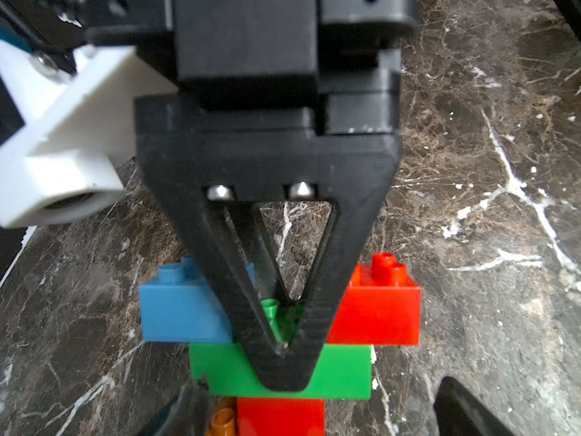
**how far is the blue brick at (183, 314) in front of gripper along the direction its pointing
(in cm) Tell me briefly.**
0.9cm in the pointing direction.

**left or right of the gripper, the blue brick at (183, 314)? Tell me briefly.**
left

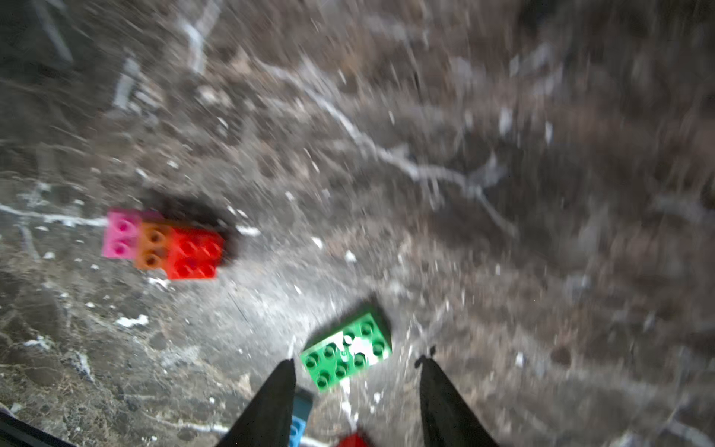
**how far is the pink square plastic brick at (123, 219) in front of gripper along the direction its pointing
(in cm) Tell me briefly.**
10.1cm in the pointing direction.

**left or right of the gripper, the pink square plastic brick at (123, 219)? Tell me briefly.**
left

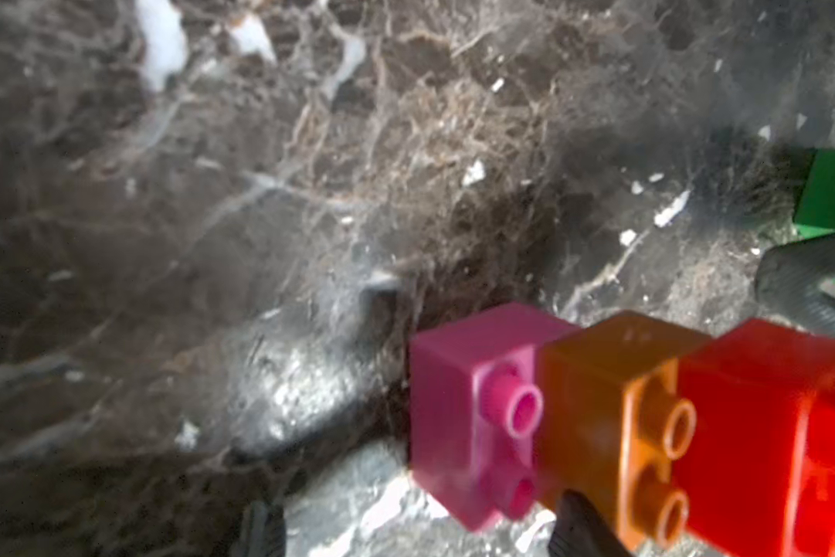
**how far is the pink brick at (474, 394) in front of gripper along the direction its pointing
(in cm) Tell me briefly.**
0.8cm in the pointing direction.

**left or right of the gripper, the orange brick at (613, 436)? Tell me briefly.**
right

